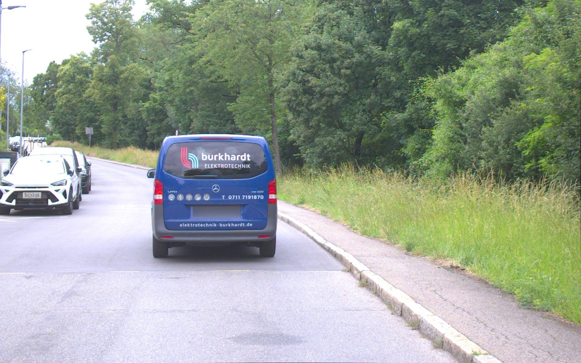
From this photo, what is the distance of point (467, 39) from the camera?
1459 inches

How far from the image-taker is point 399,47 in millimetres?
39266

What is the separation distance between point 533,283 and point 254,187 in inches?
175

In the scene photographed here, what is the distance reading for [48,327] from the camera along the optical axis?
929cm

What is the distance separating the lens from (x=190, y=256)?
50.8 ft

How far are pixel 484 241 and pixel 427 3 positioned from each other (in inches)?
913

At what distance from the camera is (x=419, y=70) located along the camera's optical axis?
3828 cm

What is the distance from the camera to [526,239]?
49.3 feet

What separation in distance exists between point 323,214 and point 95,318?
15571 millimetres

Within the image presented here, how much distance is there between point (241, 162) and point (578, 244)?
16.1 ft

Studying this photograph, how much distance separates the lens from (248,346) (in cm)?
845

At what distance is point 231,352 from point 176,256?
7.32m

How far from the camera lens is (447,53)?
38575 millimetres

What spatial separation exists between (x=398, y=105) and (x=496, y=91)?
63.4 ft

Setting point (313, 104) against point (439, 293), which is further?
point (313, 104)

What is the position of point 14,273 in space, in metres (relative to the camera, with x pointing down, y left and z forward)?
(1.23, 3.55, 13.44)

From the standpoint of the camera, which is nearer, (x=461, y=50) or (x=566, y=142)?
(x=566, y=142)

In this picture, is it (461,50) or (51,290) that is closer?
(51,290)

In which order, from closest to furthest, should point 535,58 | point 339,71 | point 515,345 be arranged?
point 515,345, point 535,58, point 339,71

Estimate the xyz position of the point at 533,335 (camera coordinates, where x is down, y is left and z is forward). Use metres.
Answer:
(1.33, -2.07, 8.77)

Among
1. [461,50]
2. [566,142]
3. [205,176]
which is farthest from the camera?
[461,50]

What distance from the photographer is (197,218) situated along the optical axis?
1444 centimetres

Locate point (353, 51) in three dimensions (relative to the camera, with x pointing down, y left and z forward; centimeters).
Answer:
(-490, -253, 4052)
